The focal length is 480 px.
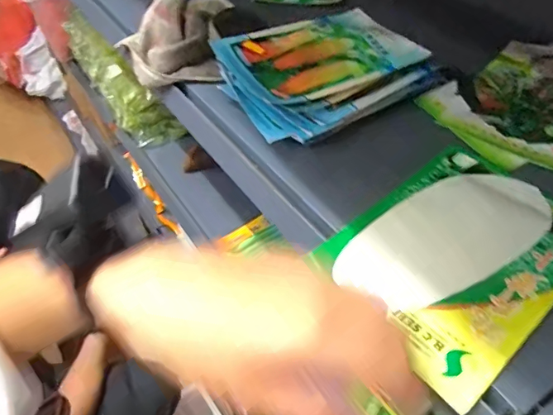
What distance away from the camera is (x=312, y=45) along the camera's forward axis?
455 millimetres

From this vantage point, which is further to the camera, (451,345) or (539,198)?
(539,198)

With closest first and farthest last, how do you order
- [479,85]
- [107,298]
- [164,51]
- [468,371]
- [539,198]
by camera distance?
[107,298] → [468,371] → [539,198] → [479,85] → [164,51]

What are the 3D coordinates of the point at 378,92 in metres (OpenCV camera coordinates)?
(0.091, -0.104, 0.427)

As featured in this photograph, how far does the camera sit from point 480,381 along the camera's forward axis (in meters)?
0.267

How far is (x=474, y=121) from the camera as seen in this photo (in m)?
0.413

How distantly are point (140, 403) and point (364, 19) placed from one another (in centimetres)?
97.6

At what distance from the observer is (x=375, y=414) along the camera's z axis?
549 millimetres

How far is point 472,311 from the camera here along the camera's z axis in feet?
0.955

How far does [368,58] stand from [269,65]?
0.304 ft

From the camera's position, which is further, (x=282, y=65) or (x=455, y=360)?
(x=282, y=65)

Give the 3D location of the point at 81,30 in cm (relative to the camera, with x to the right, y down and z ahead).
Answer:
(-45.1, -41.2, 109.2)

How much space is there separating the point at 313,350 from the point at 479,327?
0.450ft

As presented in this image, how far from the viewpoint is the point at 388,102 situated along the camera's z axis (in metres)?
0.435

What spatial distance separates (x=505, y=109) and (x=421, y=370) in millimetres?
271

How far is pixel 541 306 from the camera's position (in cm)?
29.5

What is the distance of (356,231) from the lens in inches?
13.65

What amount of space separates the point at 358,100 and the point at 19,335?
32.4cm

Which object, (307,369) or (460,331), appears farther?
(460,331)

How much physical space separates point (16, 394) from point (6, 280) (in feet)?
0.249

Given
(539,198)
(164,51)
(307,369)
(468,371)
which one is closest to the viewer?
(307,369)

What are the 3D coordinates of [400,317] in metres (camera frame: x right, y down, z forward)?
(0.074, 0.065, 0.291)

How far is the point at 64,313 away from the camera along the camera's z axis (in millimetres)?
359
